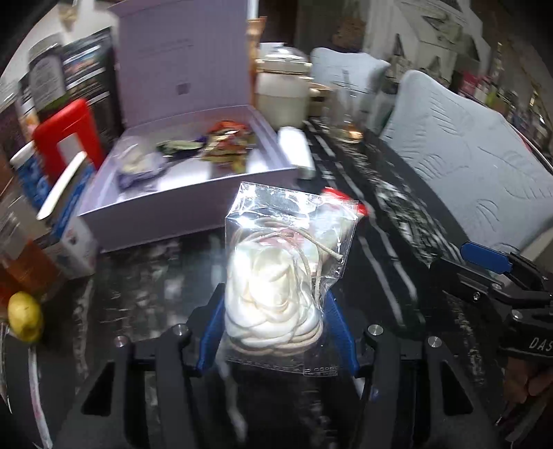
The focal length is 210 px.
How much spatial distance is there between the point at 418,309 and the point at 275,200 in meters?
0.169

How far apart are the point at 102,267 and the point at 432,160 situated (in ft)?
1.862

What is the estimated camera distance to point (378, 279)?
0.599 feet

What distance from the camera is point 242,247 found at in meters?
0.113

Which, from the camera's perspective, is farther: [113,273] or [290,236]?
[113,273]

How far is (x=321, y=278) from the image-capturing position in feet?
0.356

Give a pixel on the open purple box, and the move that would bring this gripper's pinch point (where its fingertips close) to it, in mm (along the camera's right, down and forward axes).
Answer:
(194, 204), offset (-73, -61, 50)

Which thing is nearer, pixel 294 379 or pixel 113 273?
pixel 294 379

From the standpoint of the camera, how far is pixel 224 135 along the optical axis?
234 millimetres

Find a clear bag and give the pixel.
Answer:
[276, 272]

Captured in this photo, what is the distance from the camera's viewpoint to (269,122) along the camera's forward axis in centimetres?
34.3

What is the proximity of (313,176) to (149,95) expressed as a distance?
299 millimetres

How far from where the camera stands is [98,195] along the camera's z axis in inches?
6.95

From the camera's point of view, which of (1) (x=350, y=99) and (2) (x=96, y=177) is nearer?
(2) (x=96, y=177)

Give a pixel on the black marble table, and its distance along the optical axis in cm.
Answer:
(138, 294), 15.7 cm

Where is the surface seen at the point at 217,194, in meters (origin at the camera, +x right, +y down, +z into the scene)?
(-0.051, -0.035, 0.182)

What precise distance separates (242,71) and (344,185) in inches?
9.88

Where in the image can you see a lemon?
(24, 316)

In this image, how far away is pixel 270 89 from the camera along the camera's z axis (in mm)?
295

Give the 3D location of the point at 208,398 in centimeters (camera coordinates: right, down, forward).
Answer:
(-4.8, 11.7, 11.2)

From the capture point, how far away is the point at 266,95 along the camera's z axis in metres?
0.305
